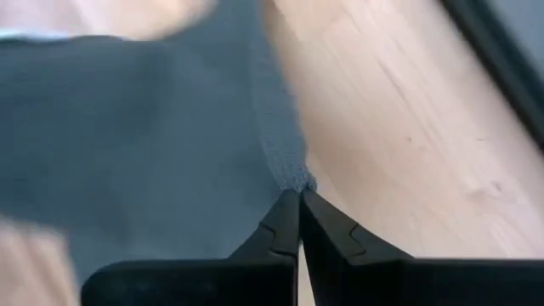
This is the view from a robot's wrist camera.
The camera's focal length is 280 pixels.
Please determine how far apart the surface at (326, 157) and the surface at (500, 196) are.
(A) 147 mm
(B) 439 mm
(C) 254 mm
(A) 147 mm
Compared to the surface at (459, 64), how much farther from the lens is the surface at (46, 256)?
(A) 457 mm
(B) 238 mm
(C) 124 mm
(C) 124 mm
500 mm — is the surface at (515, 209) closer than that to the camera?
(A) Yes
(B) No
(A) Yes
Please identify which of the surface at (192, 44) and the surface at (500, 196) is nearest the camera.
(A) the surface at (500, 196)
(B) the surface at (192, 44)
(A) the surface at (500, 196)
